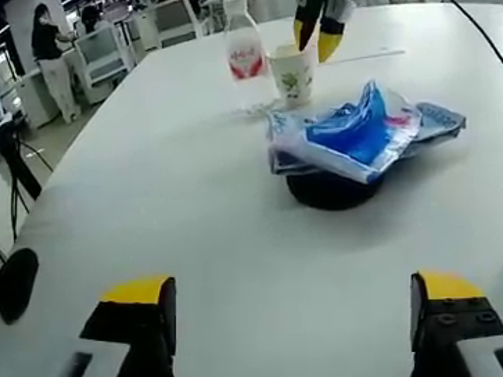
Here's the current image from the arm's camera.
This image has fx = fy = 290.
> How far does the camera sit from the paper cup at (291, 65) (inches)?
15.7 in
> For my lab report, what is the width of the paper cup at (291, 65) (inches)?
2.2 in
